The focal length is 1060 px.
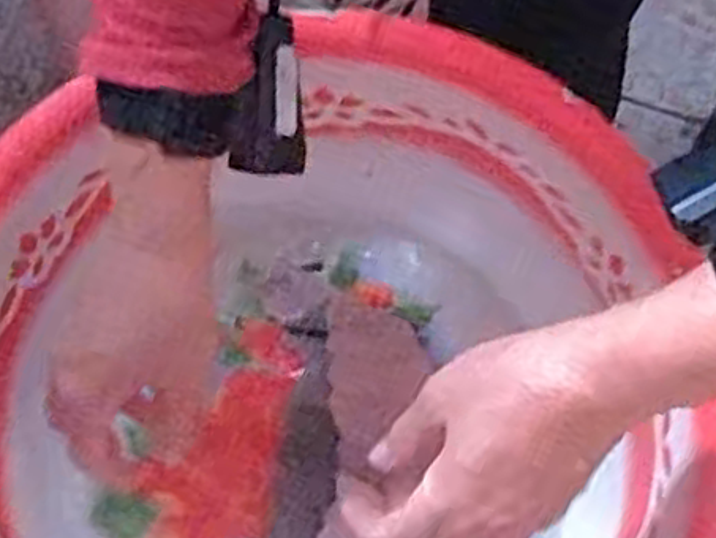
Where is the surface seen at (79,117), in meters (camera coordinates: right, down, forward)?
(-0.139, -0.075, 0.526)

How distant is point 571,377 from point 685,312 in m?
0.046

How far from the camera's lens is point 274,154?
0.463m

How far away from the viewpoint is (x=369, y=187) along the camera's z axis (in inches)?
23.90

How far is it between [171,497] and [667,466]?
266mm

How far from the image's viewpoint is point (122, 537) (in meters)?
0.577

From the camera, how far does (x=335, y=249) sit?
607 millimetres

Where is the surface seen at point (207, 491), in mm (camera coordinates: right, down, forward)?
(-84, 124, 584)

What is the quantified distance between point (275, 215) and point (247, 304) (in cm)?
5.3

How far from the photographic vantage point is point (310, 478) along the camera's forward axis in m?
0.569

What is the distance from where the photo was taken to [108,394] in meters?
0.469

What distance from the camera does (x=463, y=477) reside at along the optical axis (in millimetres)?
404

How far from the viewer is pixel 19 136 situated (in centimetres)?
51.3

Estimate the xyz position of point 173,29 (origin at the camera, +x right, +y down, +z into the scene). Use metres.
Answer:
(-0.070, -0.090, 0.400)

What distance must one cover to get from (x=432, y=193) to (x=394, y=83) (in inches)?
3.50

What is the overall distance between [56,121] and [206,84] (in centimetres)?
13.7

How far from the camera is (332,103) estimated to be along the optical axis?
21.71 inches
